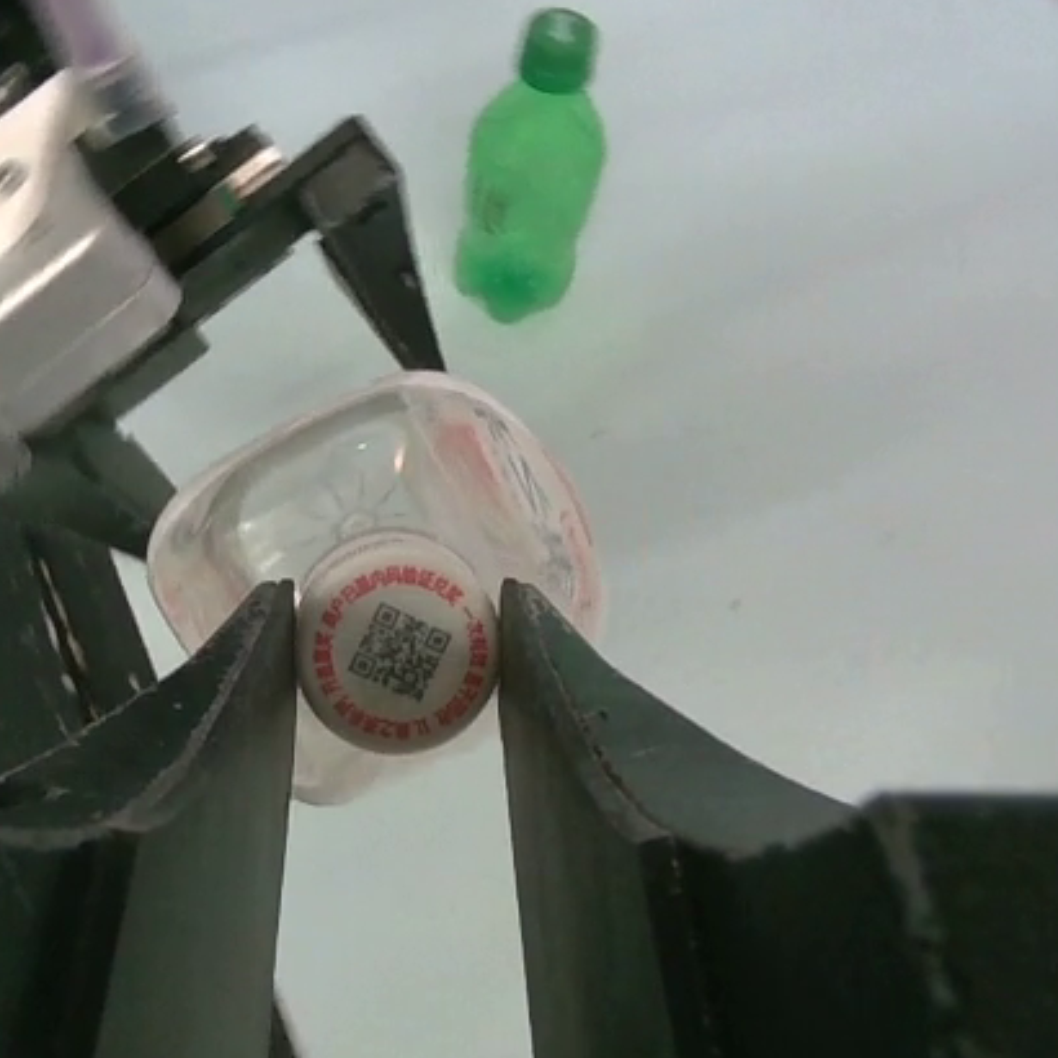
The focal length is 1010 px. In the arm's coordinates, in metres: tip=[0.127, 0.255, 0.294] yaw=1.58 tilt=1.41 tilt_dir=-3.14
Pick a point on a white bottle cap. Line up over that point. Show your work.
White bottle cap: at (398, 623)
Spot straight below the gripper: (398, 602)
Offset right in the image ≈ 0.000 m
Offset up in the image ≈ -0.008 m
Image right, in the arm's axes = (cos(yaw), sin(yaw)) = (cos(1.58), sin(1.58)) = (-0.009, 1.000)
Image up, in the arm's axes = (-sin(yaw), cos(yaw)) = (-1.000, -0.009)
Move = offset right × image right + offset up × image up = 0.000 × (-0.009, 1.000) + (-0.008) × (-1.000, -0.009) = (0.008, 0.000) m
Goal = tip + move = (0.127, 0.255) + (0.008, 0.000) = (0.135, 0.255) m
Length of the move = √(0.008² + 0.000²) = 0.008 m
Lined up already (within 0.02 m)? 0.008 < 0.02, so yes
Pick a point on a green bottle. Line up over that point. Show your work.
Green bottle: at (535, 140)
Spot straight below the gripper: (398, 602)
Offset right in the image ≈ 0.059 m
Offset up in the image ≈ 0.276 m
Image right, in the arm's axes = (cos(yaw), sin(yaw)) = (cos(1.58), sin(1.58)) = (-0.009, 1.000)
Image up, in the arm's axes = (-sin(yaw), cos(yaw)) = (-1.000, -0.009)
Move = offset right × image right + offset up × image up = 0.059 × (-0.009, 1.000) + 0.276 × (-1.000, -0.009) = (-0.277, 0.057) m
Goal = tip + move = (0.127, 0.255) + (-0.277, 0.057) = (-0.150, 0.312) m
Length of the move = √((-0.277)² + 0.057²) = 0.283 m
Lined up already (within 0.02 m)? 0.283 ≥ 0.02, so no
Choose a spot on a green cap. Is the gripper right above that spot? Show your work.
Green cap: at (558, 45)
Spot straight below the gripper: (398, 602)
Offset right in the image ≈ 0.063 m
Offset up in the image ≈ 0.284 m
Image right, in the arm's axes = (cos(yaw), sin(yaw)) = (cos(1.58), sin(1.58)) = (-0.009, 1.000)
Image up, in the arm's axes = (-sin(yaw), cos(yaw)) = (-1.000, -0.009)
Move = offset right × image right + offset up × image up = 0.063 × (-0.009, 1.000) + 0.284 × (-1.000, -0.009) = (-0.285, 0.060) m
Goal = tip + move = (0.127, 0.255) + (-0.285, 0.060) = (-0.158, 0.315) m
Length of the move = √((-0.285)² + 0.060²) = 0.291 m
Lined up (within 0.02 m)? 0.291 ≥ 0.02, so no
